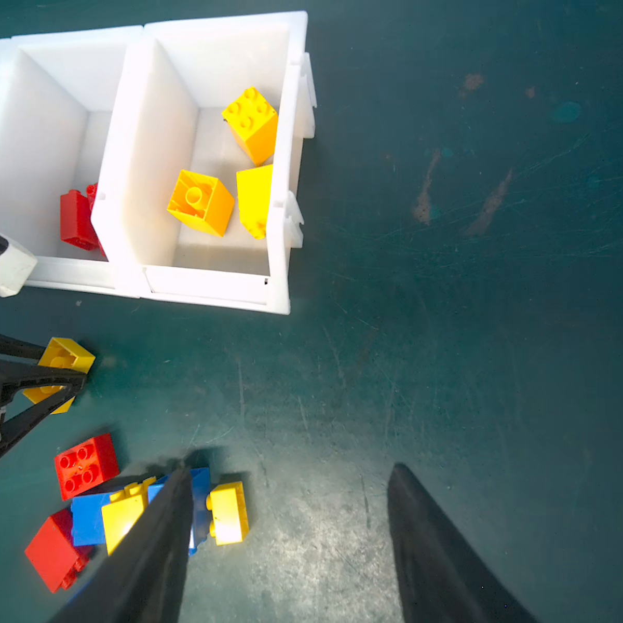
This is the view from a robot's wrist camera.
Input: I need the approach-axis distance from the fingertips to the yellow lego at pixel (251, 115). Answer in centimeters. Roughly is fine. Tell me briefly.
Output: The yellow lego at pixel (251, 115): 23 centimeters.
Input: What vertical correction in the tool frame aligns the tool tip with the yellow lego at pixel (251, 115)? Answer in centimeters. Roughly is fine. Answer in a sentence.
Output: It's 8 centimeters up.
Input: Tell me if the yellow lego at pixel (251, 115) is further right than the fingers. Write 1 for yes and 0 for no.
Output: 0
